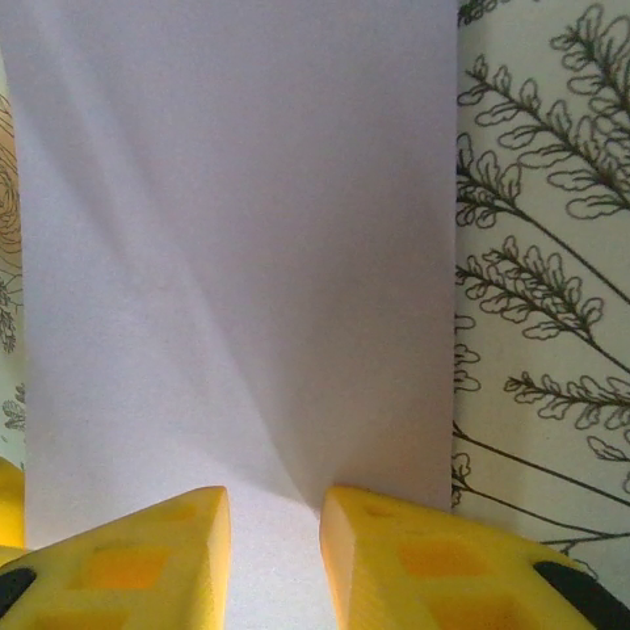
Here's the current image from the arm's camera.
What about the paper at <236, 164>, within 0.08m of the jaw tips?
Yes.
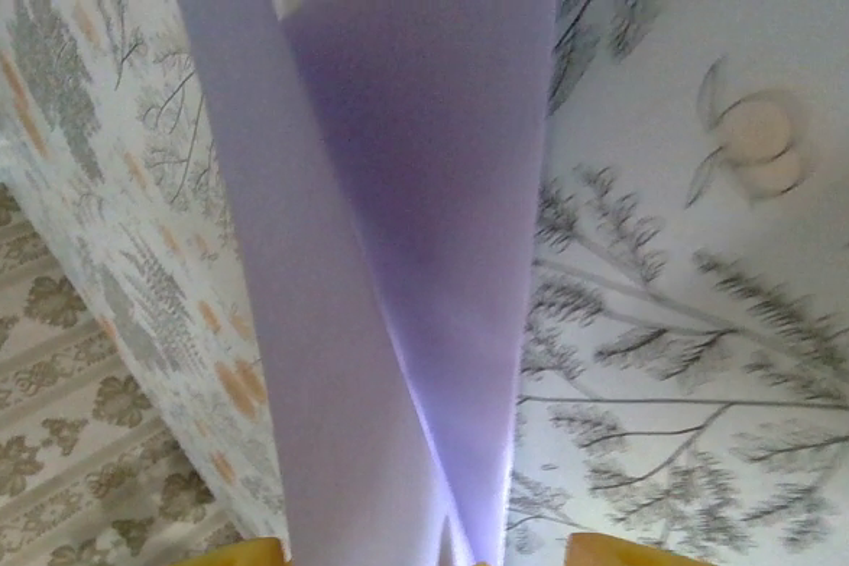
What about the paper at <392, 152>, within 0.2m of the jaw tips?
Yes.
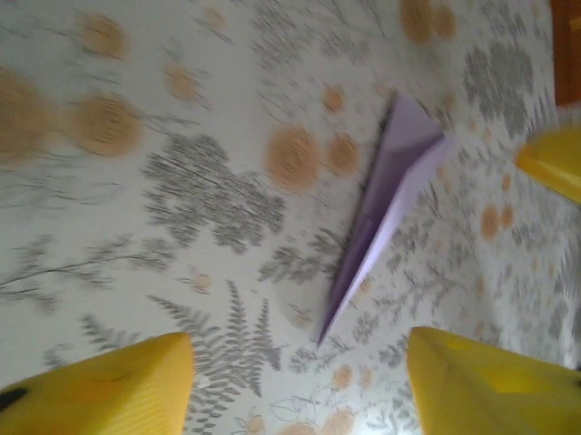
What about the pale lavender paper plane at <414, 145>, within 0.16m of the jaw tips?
No.
